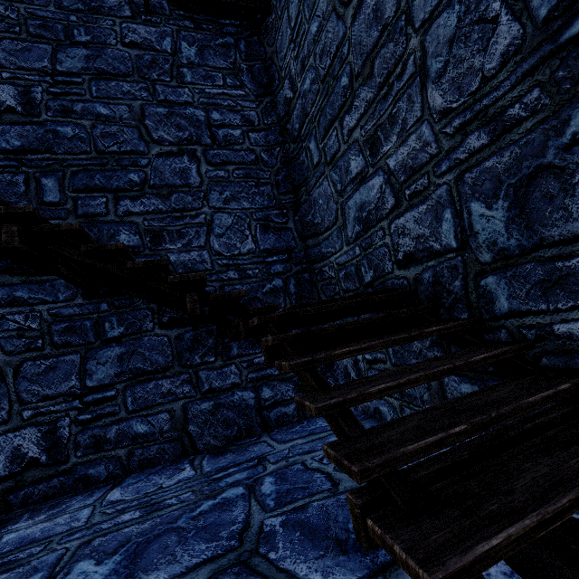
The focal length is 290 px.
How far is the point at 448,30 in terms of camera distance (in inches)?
91.5

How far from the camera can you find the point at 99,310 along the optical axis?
4.22 metres

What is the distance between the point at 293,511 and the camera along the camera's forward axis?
2396mm

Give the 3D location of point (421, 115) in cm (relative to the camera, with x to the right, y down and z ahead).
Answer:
(122, -161, 268)

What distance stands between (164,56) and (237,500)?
7074 mm

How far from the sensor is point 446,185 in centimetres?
254

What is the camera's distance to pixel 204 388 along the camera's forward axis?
442cm

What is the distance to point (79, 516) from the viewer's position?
307cm

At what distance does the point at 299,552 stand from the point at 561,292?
7.95 feet

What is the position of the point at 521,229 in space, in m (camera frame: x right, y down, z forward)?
(1.63, -0.42, 2.03)

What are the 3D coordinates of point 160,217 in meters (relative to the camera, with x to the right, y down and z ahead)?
(-2.11, -1.18, 4.75)

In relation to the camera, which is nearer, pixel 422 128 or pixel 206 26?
pixel 422 128

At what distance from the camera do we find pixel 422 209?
282 centimetres

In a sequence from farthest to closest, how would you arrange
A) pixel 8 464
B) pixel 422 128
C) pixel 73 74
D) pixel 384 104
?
pixel 73 74, pixel 8 464, pixel 384 104, pixel 422 128

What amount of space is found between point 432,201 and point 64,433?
17.1ft

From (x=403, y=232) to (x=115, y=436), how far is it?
455cm

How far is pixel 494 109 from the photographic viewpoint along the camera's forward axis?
209 centimetres

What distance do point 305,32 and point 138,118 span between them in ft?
10.0

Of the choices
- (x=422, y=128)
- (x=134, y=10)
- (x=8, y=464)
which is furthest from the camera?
(x=134, y=10)

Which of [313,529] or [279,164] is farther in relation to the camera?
[279,164]

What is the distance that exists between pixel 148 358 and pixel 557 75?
5.04m

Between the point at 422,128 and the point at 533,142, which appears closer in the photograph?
the point at 533,142

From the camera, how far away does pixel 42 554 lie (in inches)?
99.2
